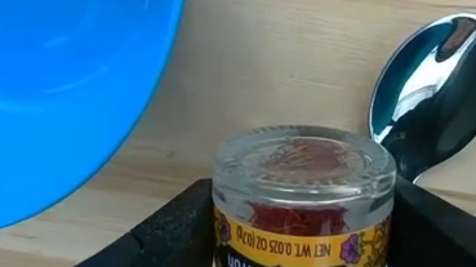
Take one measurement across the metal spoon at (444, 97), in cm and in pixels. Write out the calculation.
Physical size ~ 3.0 cm
Edges: (403, 43), (474, 136)
Size in pixels = sqrt((474 - 403)**2 + (136 - 43)**2) = 117 px
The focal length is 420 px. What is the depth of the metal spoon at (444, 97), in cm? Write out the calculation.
Depth = focal length * physical size / size in pixels = 420 * 3.0 / 117 = 10.8 cm
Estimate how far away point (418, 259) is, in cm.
7.8
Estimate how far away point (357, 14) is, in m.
0.10
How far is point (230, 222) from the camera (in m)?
0.08
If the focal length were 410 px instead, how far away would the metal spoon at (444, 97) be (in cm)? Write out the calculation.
Depth = focal length * physical size / size in pixels = 410 * 3.0 / 117 = 10.5 cm
